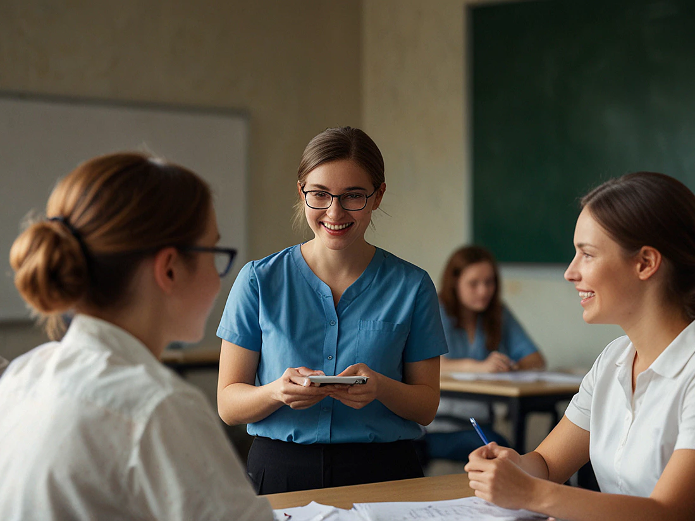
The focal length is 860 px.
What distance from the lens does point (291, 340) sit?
2.06m

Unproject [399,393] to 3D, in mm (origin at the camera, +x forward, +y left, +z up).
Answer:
(1983, -122, -309)

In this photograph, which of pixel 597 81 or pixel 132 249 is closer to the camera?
pixel 132 249

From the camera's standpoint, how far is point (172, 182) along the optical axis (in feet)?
4.08

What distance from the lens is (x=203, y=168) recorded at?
5691 mm

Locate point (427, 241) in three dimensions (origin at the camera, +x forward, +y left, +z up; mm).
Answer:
(6086, -572, 137)

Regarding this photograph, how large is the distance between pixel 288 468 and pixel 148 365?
3.09 feet

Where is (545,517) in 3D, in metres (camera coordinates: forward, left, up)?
(1.63, -0.38, -0.49)

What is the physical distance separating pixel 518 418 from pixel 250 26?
3.47m

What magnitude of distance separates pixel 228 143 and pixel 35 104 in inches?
50.9

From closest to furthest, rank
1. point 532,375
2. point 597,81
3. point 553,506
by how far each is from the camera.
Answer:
1. point 553,506
2. point 532,375
3. point 597,81

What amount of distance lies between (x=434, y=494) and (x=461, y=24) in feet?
15.1

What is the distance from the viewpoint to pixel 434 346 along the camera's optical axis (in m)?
2.11

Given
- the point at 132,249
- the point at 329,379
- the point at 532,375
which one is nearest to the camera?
the point at 132,249

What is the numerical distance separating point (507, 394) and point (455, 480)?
1.85 metres

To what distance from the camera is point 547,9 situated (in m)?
5.48

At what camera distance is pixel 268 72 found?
237 inches

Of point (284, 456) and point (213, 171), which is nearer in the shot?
point (284, 456)

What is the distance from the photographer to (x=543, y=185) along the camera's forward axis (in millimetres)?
5514

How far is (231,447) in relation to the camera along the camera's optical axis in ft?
3.97

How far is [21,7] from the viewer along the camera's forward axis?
197 inches

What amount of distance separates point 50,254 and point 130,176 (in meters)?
0.15
